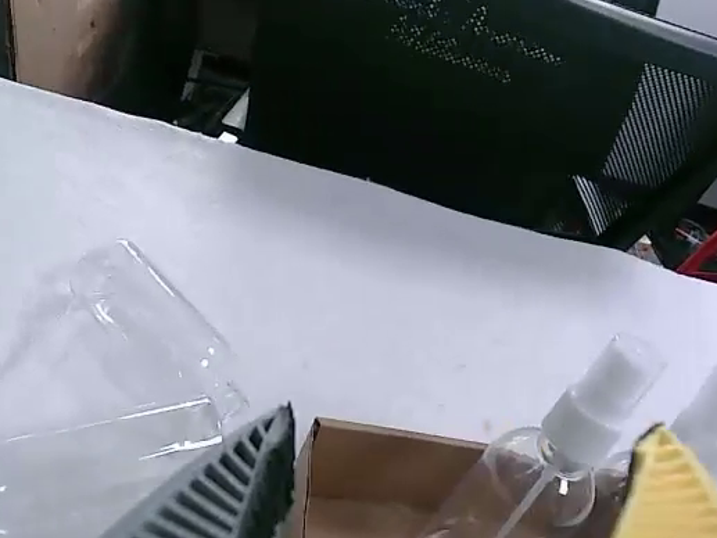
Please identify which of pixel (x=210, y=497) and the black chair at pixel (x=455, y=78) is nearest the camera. Pixel (x=210, y=497) sits closer.
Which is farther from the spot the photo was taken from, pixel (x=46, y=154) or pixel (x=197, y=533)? It would be pixel (x=46, y=154).
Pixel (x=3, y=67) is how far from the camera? Approximately 889mm.
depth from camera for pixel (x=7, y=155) Estimated at 392mm.
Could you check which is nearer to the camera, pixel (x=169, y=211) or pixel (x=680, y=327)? Pixel (x=169, y=211) is the nearer one.
